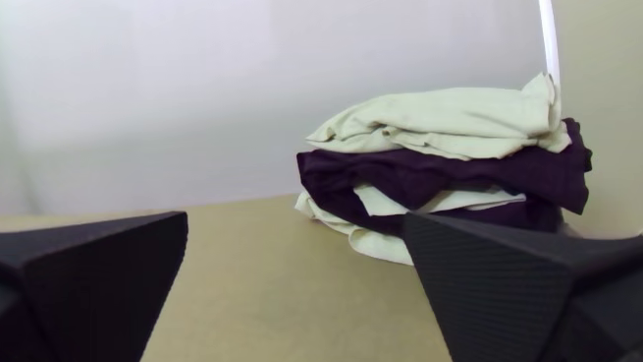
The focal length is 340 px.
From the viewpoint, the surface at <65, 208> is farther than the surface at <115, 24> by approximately 5.4 inches.
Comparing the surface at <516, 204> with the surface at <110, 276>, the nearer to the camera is the surface at <110, 276>.
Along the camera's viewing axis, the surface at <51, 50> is 21.8 inches out.
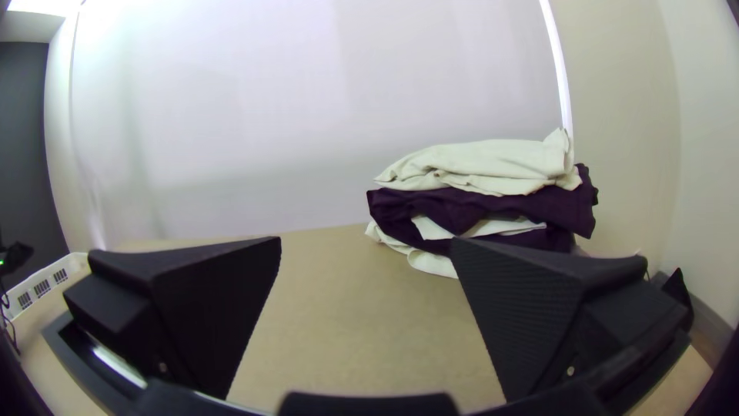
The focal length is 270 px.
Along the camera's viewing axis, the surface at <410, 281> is 12.9 inches out.
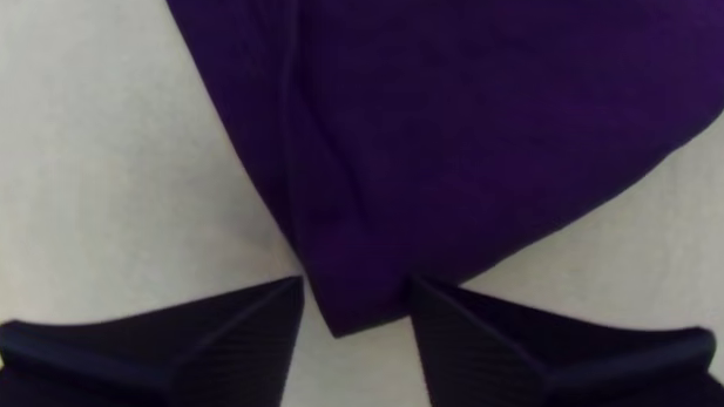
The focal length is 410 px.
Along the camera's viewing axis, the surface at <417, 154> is 4.9 inches out.
